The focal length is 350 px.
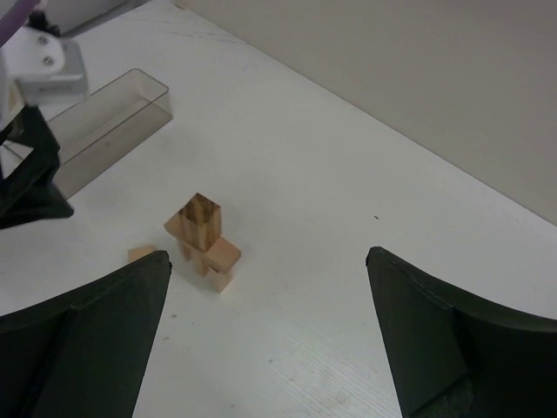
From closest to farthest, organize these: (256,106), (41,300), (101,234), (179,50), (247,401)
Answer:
1. (247,401)
2. (41,300)
3. (101,234)
4. (256,106)
5. (179,50)

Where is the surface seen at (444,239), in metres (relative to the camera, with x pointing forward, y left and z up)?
(0.524, -0.251, -0.044)

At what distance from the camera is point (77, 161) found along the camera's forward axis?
461 millimetres

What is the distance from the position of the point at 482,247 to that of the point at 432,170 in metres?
0.152

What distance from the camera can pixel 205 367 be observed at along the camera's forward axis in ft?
1.300

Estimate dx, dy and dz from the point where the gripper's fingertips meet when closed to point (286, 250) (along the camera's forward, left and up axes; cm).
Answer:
(33.5, -1.4, -3.5)

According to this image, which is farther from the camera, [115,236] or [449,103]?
[449,103]

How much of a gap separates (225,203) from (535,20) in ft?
1.480

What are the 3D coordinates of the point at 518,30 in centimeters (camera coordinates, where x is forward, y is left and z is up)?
(41.9, -29.3, 22.2)

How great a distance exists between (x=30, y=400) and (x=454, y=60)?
22.66 inches

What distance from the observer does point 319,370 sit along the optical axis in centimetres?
40.9

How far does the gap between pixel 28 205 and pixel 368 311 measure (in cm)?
39.6

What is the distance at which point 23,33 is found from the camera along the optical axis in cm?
22.3

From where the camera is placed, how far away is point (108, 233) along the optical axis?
18.27 inches

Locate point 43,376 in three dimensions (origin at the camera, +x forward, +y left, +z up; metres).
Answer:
(0.070, 0.049, -0.034)

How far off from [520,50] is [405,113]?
0.626ft

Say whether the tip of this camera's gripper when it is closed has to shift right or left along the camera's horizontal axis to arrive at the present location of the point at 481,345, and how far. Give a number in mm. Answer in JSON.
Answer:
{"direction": "right", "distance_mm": 44}

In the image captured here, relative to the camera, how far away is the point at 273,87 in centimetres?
65.4

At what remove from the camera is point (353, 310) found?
452mm

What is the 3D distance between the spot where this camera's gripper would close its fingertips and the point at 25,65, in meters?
0.204

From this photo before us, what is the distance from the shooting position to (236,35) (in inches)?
28.32

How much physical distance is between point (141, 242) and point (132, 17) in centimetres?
52.7

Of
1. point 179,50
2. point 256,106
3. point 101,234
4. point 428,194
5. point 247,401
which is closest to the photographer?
point 247,401

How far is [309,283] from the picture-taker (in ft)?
1.523

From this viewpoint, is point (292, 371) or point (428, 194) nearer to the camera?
point (292, 371)

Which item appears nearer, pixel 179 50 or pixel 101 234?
pixel 101 234

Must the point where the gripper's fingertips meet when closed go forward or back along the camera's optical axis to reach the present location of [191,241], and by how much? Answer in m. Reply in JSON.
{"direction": "forward", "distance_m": 0.224}
